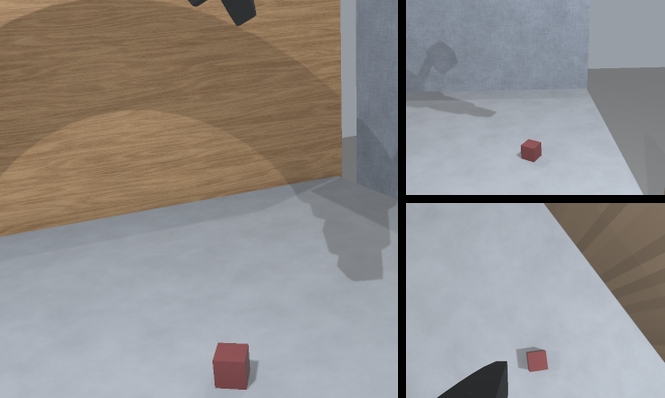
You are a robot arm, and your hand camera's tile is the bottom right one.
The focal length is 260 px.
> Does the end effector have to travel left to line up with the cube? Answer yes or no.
Yes.
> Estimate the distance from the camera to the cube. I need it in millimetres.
410
